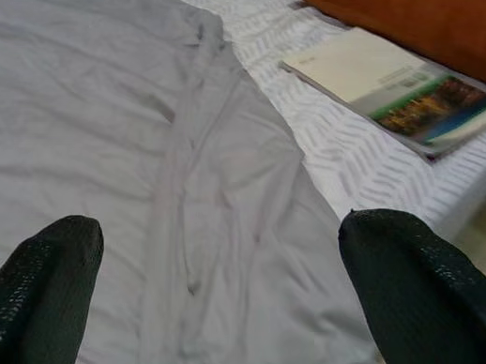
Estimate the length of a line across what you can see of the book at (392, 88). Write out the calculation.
True size ~ 28.3 cm
Endpoints: (316, 46), (474, 134)
Size in the image = sqrt((474 - 316)**2 + (134 - 46)**2) = 181 px
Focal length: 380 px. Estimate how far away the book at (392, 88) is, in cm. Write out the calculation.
Depth = focal length * true size / size in the image = 380 * 28.3 / 181 = 59.4 cm
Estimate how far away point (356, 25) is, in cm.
69.2
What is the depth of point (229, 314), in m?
0.272
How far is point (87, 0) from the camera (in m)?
0.710
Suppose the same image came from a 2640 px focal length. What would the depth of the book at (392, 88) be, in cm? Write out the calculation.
Depth = focal length * true size / size in the image = 2640 * 28.3 / 181 = 412.8 cm
